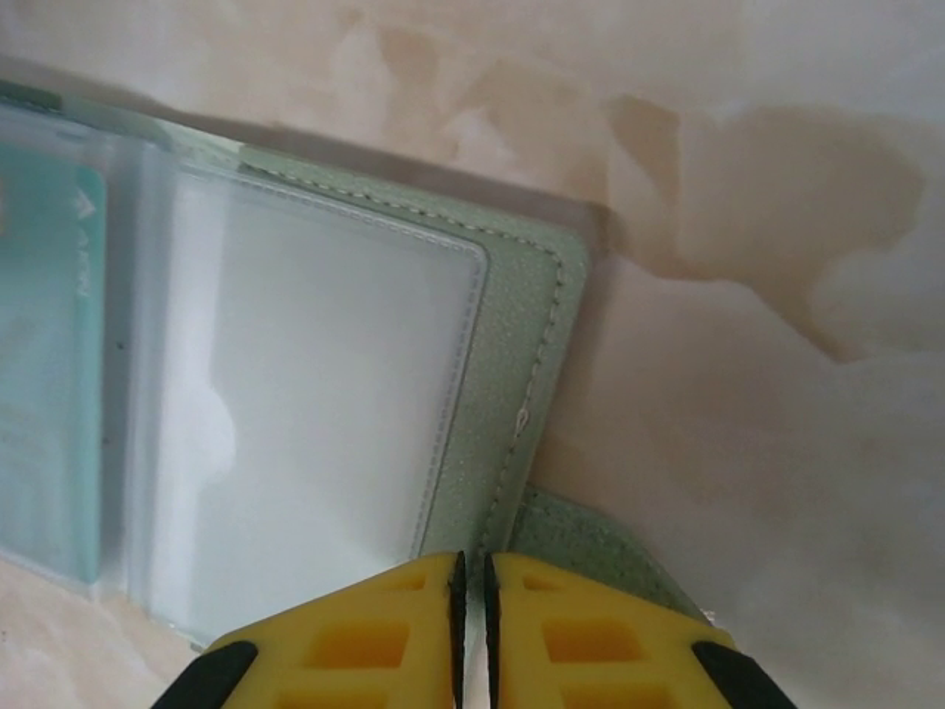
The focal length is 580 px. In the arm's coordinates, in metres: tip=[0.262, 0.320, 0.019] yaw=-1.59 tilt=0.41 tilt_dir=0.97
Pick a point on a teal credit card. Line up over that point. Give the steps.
Teal credit card: pixel (50, 195)
Spot straight below the gripper: (488, 560)
Error right in the picture ≈ -0.079 m
Error up in the picture ≈ 0.061 m
Picture right, in the arm's axes = (cos(yaw), sin(yaw)) = (cos(-1.59), sin(-1.59)) = (-0.019, -1.000)
Picture up, in the arm's axes = (-sin(yaw), cos(yaw)) = (1.000, -0.019)
Move = error right × picture right + error up × picture up = -0.079 × (-0.019, -1.000) + 0.061 × (1.000, -0.019) = (0.063, 0.078) m
Goal = tip + move = (0.262, 0.320) + (0.063, 0.078) = (0.325, 0.398) m
Distance to move = √(0.063² + 0.078²) = 0.100 m
Lined up to begin with (within 0.02 m)? 0.100 ≥ 0.02, so no
